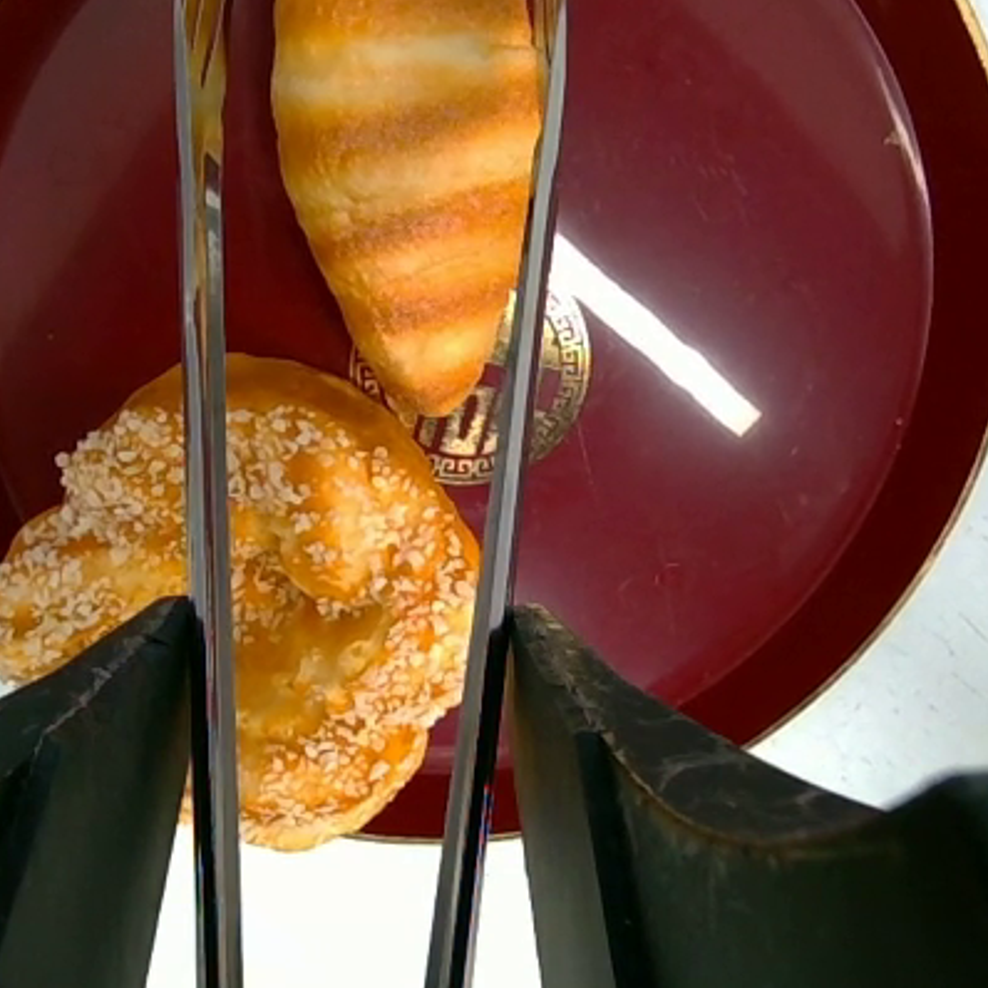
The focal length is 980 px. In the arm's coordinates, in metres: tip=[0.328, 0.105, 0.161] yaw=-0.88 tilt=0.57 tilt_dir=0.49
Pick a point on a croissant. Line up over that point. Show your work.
Croissant: pixel (408, 115)
Going straight down, the gripper lands at: (327, 505)
Gap right in the image ~ 0.020 m
Gap up in the image ~ 0.078 m
Image right, in the arm's axes = (cos(yaw), sin(yaw)) = (cos(-0.88), sin(-0.88)) = (0.637, -0.771)
Image up, in the arm's axes = (-sin(yaw), cos(yaw)) = (0.771, 0.637)
Move = gap right * image right + gap up * image up = 0.020 * (0.637, -0.771) + 0.078 * (0.771, 0.637) = (0.073, 0.034) m
Target = tip + move = (0.328, 0.105) + (0.073, 0.034) = (0.401, 0.139) m
Distance to move = sqrt(0.073**2 + 0.034**2) = 0.081 m
Lined up before the move (within 0.02 m)? 0.081 >= 0.02, so no
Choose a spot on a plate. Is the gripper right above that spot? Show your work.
Plate: pixel (778, 351)
Going straight down, the gripper lands at: (327, 505)
Gap right in the image ~ 0.137 m
Gap up in the image ~ 0.017 m
Image right, in the arm's axes = (cos(yaw), sin(yaw)) = (cos(-0.88), sin(-0.88)) = (0.637, -0.771)
Image up, in the arm's axes = (-sin(yaw), cos(yaw)) = (0.771, 0.637)
Move = gap right * image right + gap up * image up = 0.137 * (0.637, -0.771) + 0.017 * (0.771, 0.637) = (0.100, -0.095) m
Target = tip + move = (0.328, 0.105) + (0.100, -0.095) = (0.428, 0.010) m
Distance to move = sqrt(0.100**2 + (-0.095)**2) = 0.138 m
Lined up (within 0.02 m)? 0.138 >= 0.02, so no
